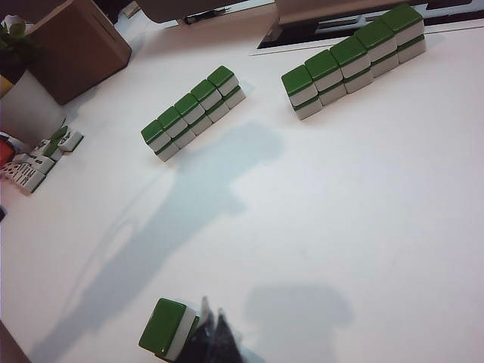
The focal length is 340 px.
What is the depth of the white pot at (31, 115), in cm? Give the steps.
Actual size ≈ 12.8 cm
Edges: (8, 133), (48, 94)
Apparent size = √((48 - 8)² + (133 - 94)²) = 56 px
Distance from the camera = focal length × actual size / apparent size = 340 × 12.8 / 56 = 77.7 cm
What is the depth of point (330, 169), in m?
0.369
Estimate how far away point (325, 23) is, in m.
0.546
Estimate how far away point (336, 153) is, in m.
0.378
